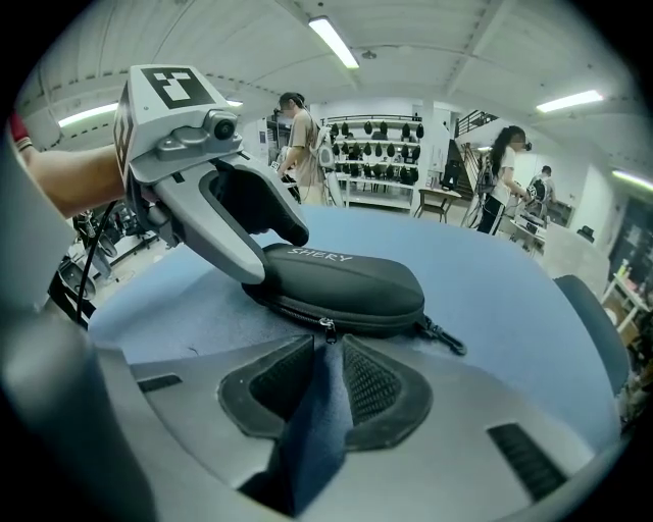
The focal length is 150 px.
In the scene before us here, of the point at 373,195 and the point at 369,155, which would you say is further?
the point at 373,195

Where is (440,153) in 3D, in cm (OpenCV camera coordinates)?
(373.1, -355.3, 386.5)

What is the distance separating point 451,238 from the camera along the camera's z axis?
0.286 meters

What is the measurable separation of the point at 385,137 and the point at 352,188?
1.715 meters

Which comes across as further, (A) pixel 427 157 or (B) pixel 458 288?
(A) pixel 427 157

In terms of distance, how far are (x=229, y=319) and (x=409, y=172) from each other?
3.556 meters

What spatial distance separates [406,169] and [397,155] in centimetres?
34.8

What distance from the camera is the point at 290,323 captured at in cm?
14.8

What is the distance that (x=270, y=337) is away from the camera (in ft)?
0.439

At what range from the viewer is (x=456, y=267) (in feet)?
0.671

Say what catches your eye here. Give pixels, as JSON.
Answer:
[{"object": "clip", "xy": [447, 337]}]

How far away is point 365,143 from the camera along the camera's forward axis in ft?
8.817

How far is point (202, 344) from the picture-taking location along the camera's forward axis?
119 mm

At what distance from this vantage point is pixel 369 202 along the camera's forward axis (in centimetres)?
347.0

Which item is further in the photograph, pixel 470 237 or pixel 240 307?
pixel 470 237

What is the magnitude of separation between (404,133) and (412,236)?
337.4 centimetres

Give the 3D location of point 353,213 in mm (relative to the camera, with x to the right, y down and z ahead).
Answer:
(70, -129, 419)

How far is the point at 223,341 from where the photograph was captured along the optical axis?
0.413ft
